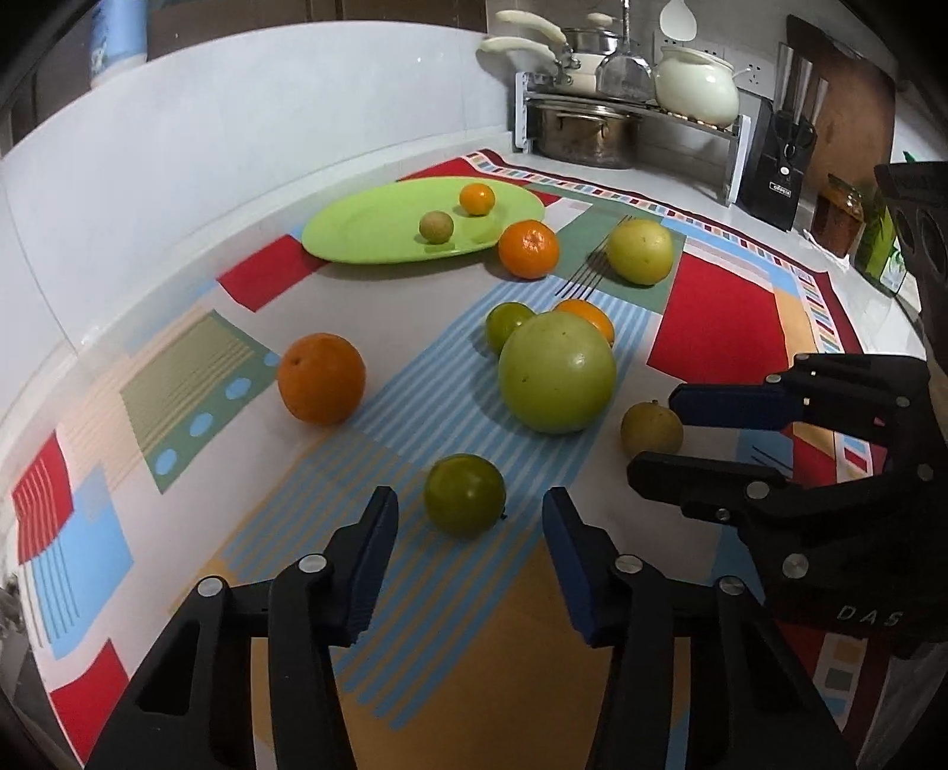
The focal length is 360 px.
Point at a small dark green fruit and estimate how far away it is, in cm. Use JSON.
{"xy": [466, 494], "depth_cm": 11.0}
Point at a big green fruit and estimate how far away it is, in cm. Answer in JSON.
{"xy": [557, 373], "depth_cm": 12.5}
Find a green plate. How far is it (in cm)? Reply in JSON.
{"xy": [356, 228], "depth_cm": 29.7}
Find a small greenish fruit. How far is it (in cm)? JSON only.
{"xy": [437, 226], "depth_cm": 25.5}
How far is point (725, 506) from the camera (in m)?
0.079
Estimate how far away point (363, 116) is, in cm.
31.3
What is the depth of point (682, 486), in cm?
9.8
